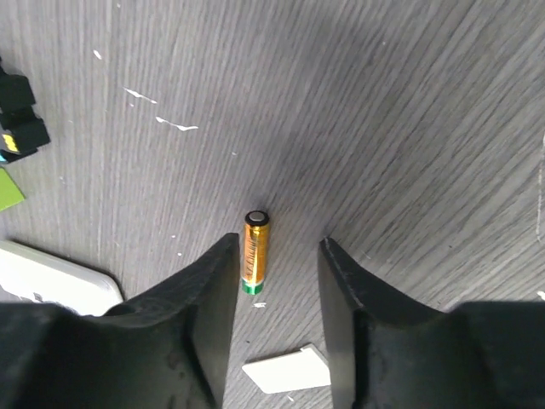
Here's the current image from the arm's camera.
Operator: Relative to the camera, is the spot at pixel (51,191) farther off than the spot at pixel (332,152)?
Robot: yes
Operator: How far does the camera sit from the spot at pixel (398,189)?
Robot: roughly 12.3 cm
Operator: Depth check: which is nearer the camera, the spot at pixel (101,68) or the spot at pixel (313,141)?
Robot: the spot at pixel (313,141)
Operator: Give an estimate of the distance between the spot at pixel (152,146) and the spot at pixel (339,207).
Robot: roughly 9.0 cm
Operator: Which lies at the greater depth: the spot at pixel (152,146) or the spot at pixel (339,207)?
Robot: the spot at pixel (152,146)
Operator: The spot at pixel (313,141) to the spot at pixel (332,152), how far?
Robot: roughly 0.8 cm
